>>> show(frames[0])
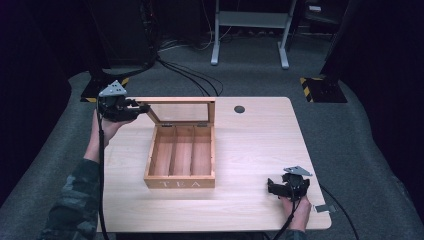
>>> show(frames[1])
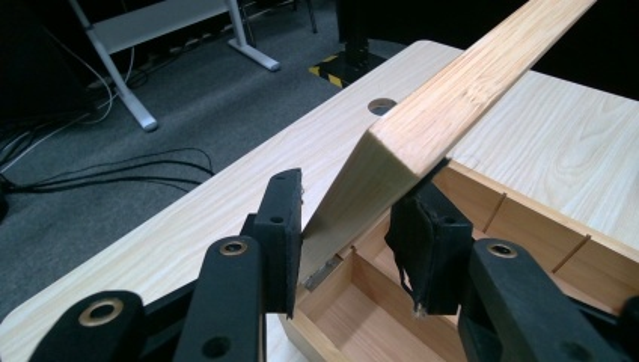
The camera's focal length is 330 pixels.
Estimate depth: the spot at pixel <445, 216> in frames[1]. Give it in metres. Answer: 0.079
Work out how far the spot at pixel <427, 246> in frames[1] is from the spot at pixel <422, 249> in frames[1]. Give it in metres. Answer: 0.003
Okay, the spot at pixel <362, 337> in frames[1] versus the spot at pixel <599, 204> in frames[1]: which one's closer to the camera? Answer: spot at pixel <362, 337> in frames[1]
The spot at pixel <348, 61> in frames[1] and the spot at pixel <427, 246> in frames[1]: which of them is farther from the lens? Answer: spot at pixel <348, 61> in frames[1]
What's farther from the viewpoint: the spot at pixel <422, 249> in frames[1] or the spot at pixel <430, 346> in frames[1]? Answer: spot at pixel <430, 346> in frames[1]
